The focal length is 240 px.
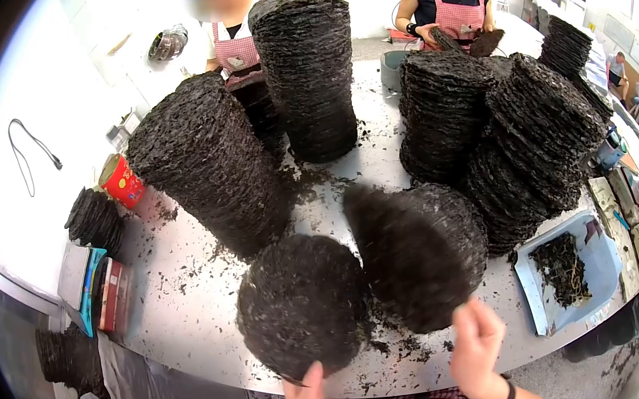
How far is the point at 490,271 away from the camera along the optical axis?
1.393 ft

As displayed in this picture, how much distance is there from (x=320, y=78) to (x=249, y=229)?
0.333m

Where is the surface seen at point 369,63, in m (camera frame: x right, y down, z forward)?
(0.207, -0.599, 0.928)

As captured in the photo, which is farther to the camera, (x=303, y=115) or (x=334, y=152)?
(x=334, y=152)

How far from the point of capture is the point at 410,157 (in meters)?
0.575

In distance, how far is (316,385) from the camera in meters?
0.223

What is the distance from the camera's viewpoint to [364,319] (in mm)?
307

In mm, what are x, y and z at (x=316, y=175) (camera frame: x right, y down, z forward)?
(-9, -64, 650)

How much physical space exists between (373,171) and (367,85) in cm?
41.7

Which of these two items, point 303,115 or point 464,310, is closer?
point 464,310

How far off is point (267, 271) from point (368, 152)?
48.3cm

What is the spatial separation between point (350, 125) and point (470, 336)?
564 mm

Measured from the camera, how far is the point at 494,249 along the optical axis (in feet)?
1.397

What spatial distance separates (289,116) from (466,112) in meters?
0.390

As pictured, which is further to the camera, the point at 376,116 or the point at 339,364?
the point at 376,116

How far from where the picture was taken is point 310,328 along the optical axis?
266 millimetres

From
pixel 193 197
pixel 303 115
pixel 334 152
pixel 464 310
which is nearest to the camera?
pixel 464 310

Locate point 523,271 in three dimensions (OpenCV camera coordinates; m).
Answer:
(0.463, 0.158, 0.387)

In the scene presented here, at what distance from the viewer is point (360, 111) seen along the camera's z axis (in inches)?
29.86

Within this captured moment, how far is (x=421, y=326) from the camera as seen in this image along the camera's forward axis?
0.786 feet

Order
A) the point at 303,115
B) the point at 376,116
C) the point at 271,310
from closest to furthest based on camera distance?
the point at 271,310 → the point at 303,115 → the point at 376,116

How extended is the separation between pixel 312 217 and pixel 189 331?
444 mm

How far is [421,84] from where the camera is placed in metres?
0.401
